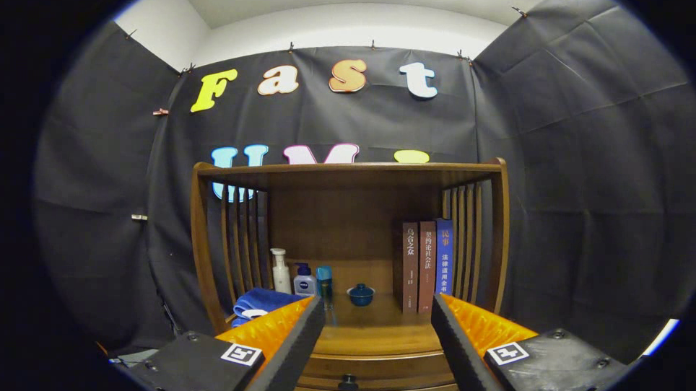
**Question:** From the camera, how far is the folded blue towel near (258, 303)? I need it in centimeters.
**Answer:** 43.0cm.

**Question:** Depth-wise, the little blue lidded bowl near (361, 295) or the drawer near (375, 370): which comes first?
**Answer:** The drawer.

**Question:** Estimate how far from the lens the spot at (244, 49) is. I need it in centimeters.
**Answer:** 123.9cm.

